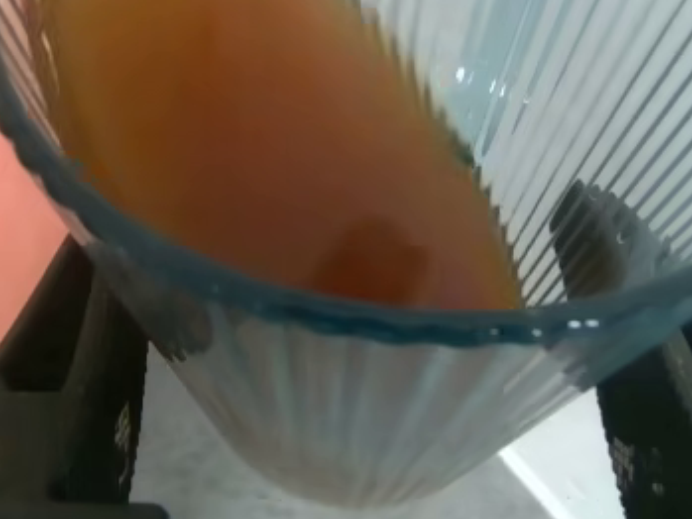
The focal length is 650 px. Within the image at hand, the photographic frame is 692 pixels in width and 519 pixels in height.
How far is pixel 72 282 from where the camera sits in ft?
0.297

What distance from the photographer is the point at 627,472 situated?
0.320 feet

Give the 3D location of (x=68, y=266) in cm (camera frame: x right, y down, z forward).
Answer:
(-4.0, 0.1, 9.2)

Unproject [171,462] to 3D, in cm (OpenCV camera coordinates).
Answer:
(-5.9, 6.9, 21.9)

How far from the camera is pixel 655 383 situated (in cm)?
8.9

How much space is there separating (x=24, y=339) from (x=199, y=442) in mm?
156

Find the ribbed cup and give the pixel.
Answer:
[353,401]

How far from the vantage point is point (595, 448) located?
13.69 inches

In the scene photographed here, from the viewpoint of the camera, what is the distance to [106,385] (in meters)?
0.081

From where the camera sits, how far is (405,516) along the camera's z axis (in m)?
0.307

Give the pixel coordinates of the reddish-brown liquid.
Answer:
(254, 123)

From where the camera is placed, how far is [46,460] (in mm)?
69

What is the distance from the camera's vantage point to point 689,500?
0.082 m

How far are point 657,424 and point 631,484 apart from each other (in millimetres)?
13
